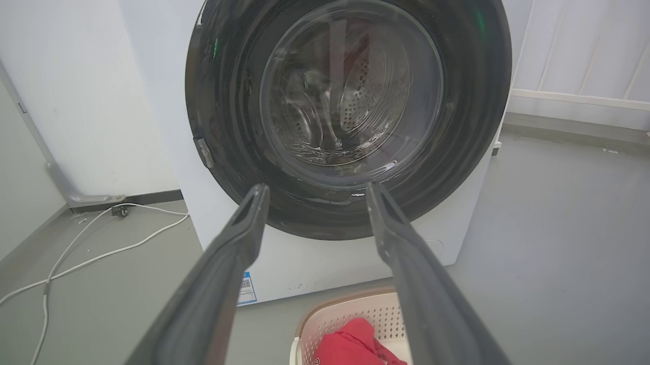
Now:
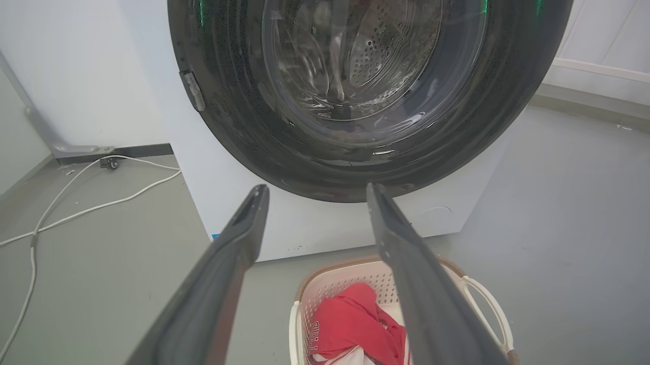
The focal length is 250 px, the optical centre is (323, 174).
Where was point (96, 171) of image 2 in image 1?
[107, 218]
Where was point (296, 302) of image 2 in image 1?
[296, 338]
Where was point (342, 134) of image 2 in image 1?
[332, 179]
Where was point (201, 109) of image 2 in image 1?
[210, 166]
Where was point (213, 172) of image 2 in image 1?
[219, 218]
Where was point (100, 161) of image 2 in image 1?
[112, 209]
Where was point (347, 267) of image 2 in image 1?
[344, 302]
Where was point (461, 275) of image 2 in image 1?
hidden
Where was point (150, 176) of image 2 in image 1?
[158, 222]
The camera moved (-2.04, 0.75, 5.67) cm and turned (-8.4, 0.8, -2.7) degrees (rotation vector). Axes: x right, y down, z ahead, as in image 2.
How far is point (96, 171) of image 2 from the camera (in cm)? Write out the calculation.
In image 1: (107, 218)
Lens distortion: too large to triangulate
Estimated depth ~ 97.0 cm
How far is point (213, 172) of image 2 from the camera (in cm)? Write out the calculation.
In image 1: (219, 218)
Lens distortion: small
Without the rotation = (219, 218) rotated by (8.4, -0.8, 2.7) degrees = (215, 176)
Shift in y = 176 - 172 = 4 px, too small to triangulate
Estimated depth ~ 42.1 cm
